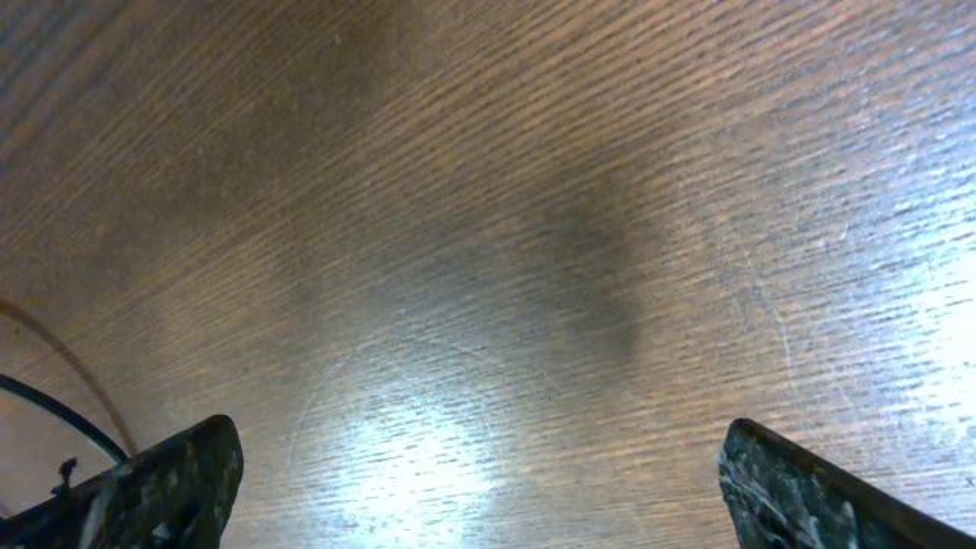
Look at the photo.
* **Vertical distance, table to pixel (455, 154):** 0 millimeters
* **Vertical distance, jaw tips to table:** 48 millimeters
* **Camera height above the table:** 120 millimeters
